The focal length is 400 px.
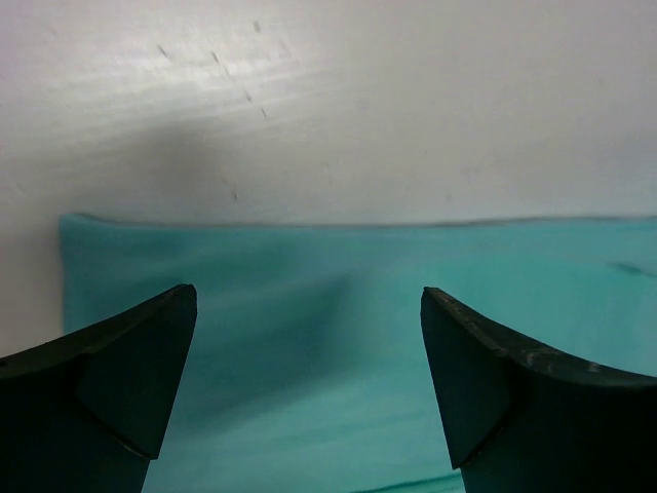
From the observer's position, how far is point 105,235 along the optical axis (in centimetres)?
15.6

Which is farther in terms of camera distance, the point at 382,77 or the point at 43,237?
the point at 382,77

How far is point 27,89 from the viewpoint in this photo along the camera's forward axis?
0.442ft

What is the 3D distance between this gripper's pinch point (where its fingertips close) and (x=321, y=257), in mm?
43

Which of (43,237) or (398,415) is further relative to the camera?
(398,415)

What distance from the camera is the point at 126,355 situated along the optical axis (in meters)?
0.100

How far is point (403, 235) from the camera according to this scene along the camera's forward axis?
203 millimetres

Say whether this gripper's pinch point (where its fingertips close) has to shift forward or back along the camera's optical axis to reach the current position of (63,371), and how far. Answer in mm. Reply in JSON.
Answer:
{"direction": "back", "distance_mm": 74}

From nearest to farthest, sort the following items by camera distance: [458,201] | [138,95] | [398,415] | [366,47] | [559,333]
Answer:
[138,95], [366,47], [458,201], [398,415], [559,333]

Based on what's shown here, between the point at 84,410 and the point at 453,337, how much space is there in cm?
9.1

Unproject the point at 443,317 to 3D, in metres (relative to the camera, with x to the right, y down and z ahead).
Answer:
(0.037, 0.020, 0.121)

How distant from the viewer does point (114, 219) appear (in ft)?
0.510

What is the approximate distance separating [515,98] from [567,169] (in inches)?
2.30

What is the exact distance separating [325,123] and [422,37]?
2.31 inches

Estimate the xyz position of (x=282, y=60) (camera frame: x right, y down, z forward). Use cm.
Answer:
(-1.5, -7.6, 16.0)

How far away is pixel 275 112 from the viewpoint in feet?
0.541

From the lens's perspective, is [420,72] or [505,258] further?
[505,258]

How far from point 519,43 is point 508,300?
0.139m

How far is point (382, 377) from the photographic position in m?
0.223

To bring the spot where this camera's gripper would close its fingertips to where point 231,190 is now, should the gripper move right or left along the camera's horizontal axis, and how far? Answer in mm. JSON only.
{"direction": "left", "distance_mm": 32}

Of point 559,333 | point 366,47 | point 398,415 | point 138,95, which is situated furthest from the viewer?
point 559,333

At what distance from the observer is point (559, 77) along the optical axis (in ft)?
0.686

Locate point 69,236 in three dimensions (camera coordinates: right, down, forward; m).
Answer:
(-0.095, -0.005, 0.151)

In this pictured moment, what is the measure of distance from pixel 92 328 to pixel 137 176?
73 millimetres

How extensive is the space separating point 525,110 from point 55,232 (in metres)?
0.223

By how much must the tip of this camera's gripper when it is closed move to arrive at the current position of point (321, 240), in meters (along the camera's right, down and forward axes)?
(0.006, -0.021, 0.039)

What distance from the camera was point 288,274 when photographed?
0.187 m
